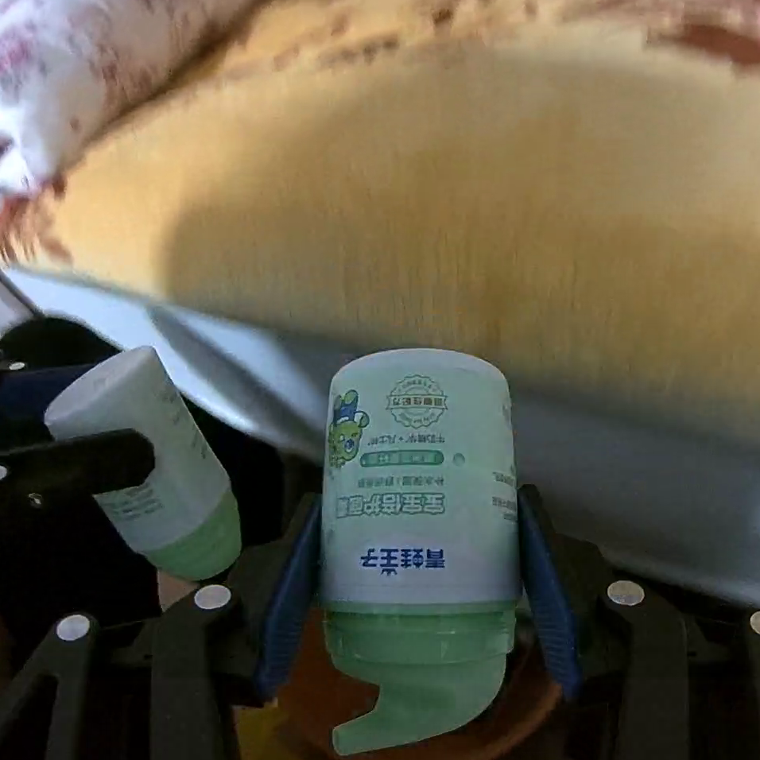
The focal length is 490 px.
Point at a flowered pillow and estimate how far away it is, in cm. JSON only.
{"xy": [139, 8], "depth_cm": 29.8}
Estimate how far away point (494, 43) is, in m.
0.27
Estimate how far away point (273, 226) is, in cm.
18.5
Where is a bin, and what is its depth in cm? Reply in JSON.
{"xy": [533, 701], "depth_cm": 29.1}
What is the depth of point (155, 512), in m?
0.13
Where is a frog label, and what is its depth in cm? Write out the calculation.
Position in the image: (417, 469)
Edge pixels: (320, 554), (518, 542)
Apparent span = sqrt((518 - 320)^2 + (554 - 542)^2) = 198 px
Physical span: about 4.1 cm
Distance = focal length * physical span / apparent span = 490 * 4.1 / 198 = 10.1 cm
